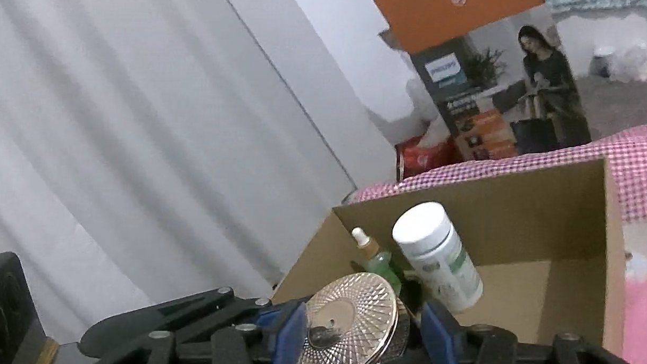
Does the white bottle at (437, 259) or the small dropper bottle at (373, 254) sit farther from the camera?
Answer: the small dropper bottle
In the real world, how wide is the white bottle at (437, 259)? Roughly is fine.
Answer: about 5 centimetres
What is the depth value of the cardboard box at (559, 206)? Roughly is fine.
Answer: about 32 centimetres
Quick check: how far is the white bottle at (437, 259) from the cardboard box at (559, 206)? Roughly is fine.
Answer: about 12 centimetres
